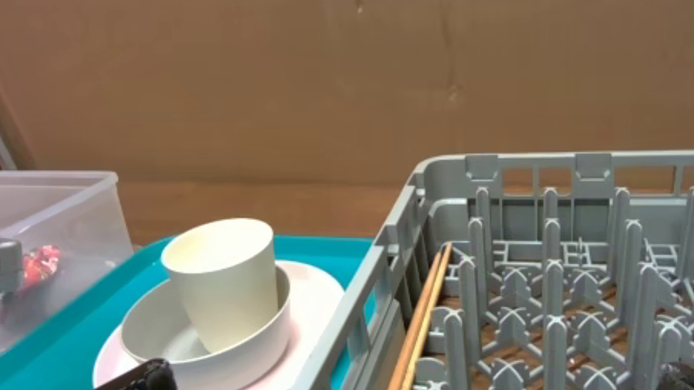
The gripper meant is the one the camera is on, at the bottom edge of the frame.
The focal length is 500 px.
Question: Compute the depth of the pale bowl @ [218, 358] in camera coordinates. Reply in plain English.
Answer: From where the picture was taken, the pale bowl @ [218, 358] is about 31.5 centimetres away.

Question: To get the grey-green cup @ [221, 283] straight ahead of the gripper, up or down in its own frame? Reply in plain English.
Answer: For pointing at the grey-green cup @ [221, 283], the required vertical shift in the gripper's frame is down.

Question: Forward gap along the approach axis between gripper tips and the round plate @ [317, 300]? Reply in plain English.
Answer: In the pointing direction, the distance still to close between the jaws and the round plate @ [317, 300] is 26.1 centimetres.

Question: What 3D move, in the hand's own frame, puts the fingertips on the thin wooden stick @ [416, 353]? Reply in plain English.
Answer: The hand-frame displacement from the fingertips to the thin wooden stick @ [416, 353] is 0.1 centimetres to the right, 16.0 centimetres down and 19.3 centimetres forward.

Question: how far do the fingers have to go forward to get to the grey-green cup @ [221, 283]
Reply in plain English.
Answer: In the gripper's forward direction, the gap from the tips to the grey-green cup @ [221, 283] measures 20.5 centimetres.

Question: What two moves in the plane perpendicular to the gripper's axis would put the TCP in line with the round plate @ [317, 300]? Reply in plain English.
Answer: In the gripper's own frame, pointing the fingers straight at the round plate @ [317, 300] calls for a shift of 7.9 centimetres to the left and 16.5 centimetres down.

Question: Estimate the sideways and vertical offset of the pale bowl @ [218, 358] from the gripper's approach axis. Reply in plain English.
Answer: In the gripper frame, pointing the fingers straight at the pale bowl @ [218, 358] calls for a shift of 12.4 centimetres to the left and 14.8 centimetres down.

